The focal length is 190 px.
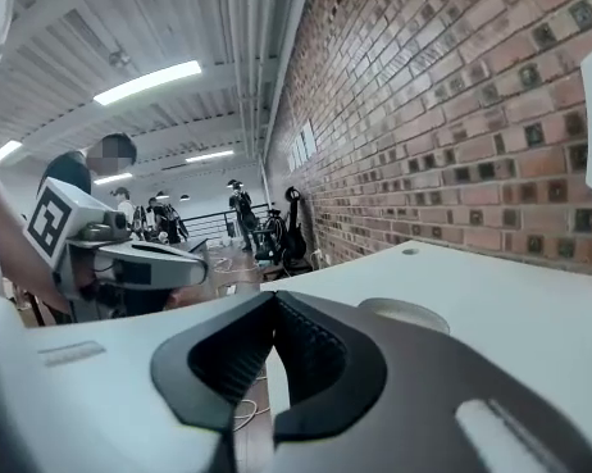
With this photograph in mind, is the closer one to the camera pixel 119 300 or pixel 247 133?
pixel 119 300

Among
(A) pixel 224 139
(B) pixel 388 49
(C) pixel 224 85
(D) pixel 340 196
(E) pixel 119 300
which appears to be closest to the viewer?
(E) pixel 119 300

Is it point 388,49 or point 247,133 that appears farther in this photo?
point 247,133

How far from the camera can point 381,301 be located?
0.338 m

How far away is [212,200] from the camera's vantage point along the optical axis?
414.7 centimetres

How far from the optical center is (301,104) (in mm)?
1473

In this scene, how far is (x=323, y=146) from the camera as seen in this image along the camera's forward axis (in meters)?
1.323

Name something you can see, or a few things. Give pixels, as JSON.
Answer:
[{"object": "case", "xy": [406, 317]}]

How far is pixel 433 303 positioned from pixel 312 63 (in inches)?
59.38

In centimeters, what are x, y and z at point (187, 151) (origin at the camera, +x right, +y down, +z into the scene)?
(-244.0, -184.1, 364.6)

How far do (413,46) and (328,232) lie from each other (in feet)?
4.624

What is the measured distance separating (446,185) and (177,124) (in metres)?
4.480

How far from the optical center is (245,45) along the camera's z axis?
136.6 cm

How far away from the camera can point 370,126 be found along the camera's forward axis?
29.81 inches

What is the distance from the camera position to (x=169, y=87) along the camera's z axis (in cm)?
177.4

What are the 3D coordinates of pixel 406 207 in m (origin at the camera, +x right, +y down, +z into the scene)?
(0.441, -0.103, 0.717)

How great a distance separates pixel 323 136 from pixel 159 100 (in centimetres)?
244.5

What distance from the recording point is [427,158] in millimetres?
549
